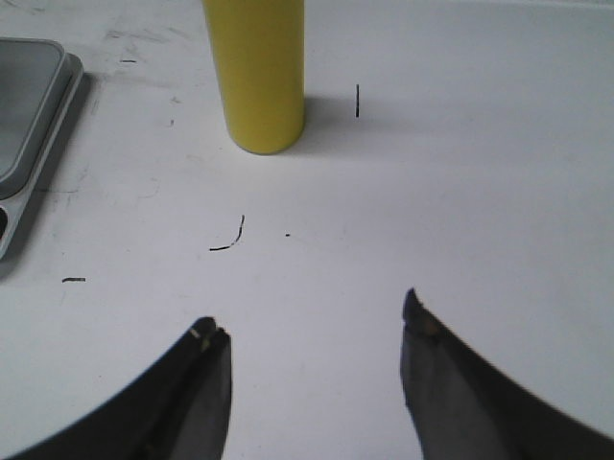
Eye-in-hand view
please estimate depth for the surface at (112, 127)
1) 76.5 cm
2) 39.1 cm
2
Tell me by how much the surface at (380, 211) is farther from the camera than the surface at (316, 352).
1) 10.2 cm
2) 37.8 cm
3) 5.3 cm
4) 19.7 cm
3
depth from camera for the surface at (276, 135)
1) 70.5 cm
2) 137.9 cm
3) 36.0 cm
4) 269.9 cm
3
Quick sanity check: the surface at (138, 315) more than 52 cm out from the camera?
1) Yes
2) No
2
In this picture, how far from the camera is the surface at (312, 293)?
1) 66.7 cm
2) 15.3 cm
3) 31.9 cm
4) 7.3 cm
3
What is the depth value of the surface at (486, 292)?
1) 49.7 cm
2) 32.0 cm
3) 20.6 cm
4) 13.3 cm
2
